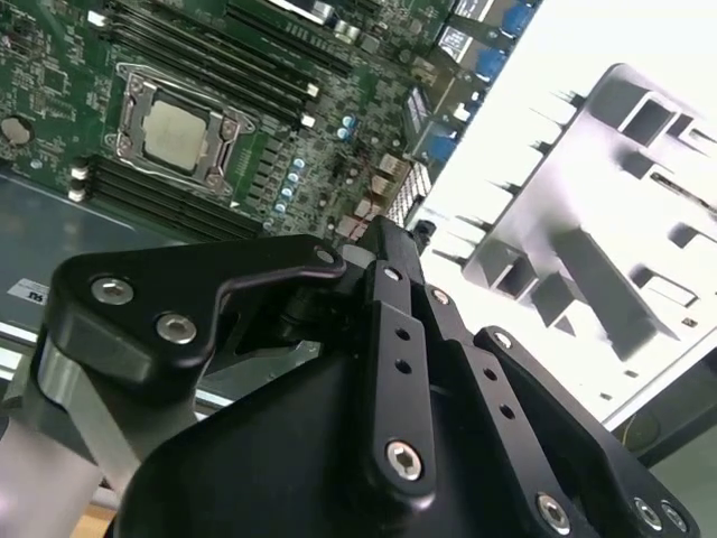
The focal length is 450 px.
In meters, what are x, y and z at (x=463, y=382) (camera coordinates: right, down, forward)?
(0.023, 0.025, 0.094)

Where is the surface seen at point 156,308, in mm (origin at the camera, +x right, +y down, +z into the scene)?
(-34, 7, 75)

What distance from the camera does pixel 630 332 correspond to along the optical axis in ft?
0.916

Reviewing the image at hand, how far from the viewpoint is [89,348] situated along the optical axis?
0.070m

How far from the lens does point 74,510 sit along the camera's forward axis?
1.263 feet

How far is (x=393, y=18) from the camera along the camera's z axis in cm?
29.0

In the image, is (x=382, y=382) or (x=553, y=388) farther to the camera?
(x=553, y=388)

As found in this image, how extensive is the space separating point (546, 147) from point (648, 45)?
0.302 ft

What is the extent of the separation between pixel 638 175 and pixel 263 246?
1.088 feet

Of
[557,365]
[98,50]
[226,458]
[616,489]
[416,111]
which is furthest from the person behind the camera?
[557,365]

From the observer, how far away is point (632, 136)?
0.314m

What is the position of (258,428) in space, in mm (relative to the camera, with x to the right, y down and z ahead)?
(-15, 25, 68)

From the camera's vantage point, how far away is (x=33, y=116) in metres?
0.332

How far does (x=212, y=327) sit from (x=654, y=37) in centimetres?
36.8

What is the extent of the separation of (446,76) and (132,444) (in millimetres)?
210

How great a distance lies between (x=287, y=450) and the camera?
0.067m

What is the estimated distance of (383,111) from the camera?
1.058ft

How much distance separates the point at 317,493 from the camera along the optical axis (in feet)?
0.205

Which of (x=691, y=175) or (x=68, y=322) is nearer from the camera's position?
(x=68, y=322)

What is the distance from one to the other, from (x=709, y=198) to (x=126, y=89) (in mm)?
462

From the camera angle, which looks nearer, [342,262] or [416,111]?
[342,262]

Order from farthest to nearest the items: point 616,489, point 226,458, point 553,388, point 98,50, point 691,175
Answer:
1. point 691,175
2. point 98,50
3. point 553,388
4. point 616,489
5. point 226,458

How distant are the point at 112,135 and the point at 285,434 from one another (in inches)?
13.58
